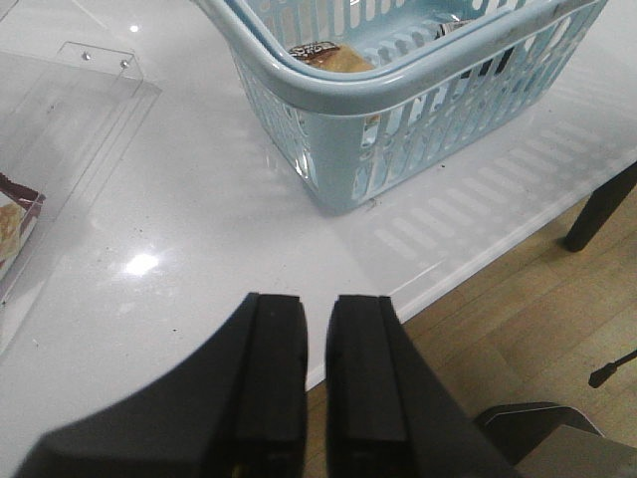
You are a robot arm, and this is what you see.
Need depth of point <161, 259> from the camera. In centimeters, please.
41.1 centimeters
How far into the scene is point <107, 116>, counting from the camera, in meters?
0.491 meters
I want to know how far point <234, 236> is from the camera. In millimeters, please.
419 millimeters
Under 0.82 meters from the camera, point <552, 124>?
yes
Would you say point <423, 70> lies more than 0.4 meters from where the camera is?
no
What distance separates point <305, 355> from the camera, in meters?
0.102 meters
